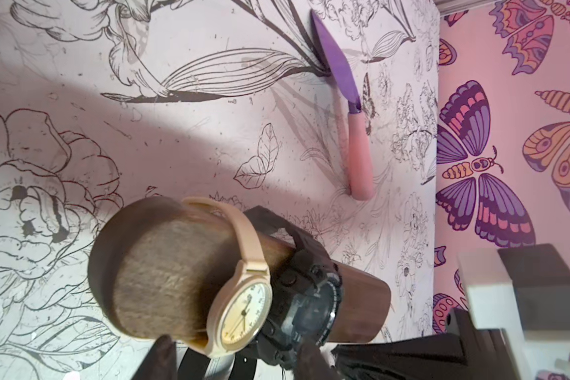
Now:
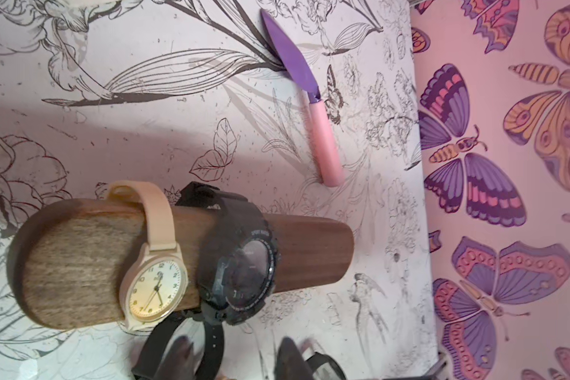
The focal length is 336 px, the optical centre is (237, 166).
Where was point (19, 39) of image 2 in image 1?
[82, 25]
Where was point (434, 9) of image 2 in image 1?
[464, 23]
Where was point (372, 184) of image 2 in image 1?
[392, 198]
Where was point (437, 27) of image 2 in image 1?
[465, 41]
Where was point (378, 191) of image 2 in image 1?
[397, 205]
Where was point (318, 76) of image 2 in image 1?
[358, 84]
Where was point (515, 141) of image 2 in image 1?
[533, 167]
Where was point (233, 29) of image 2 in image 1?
[284, 29]
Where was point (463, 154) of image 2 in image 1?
[477, 174]
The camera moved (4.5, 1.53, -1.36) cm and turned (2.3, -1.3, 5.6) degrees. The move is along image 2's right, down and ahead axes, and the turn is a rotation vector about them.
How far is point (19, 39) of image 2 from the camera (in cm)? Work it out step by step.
Same point in image 1: (82, 25)
Lens distortion: small, but non-square pixels can throw off triangulation
Estimated depth ≈ 20.5 cm
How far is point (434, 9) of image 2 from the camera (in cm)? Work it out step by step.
Same point in image 1: (464, 23)
Lens distortion: small, but non-square pixels can throw off triangulation
Estimated depth ≈ 75.8 cm
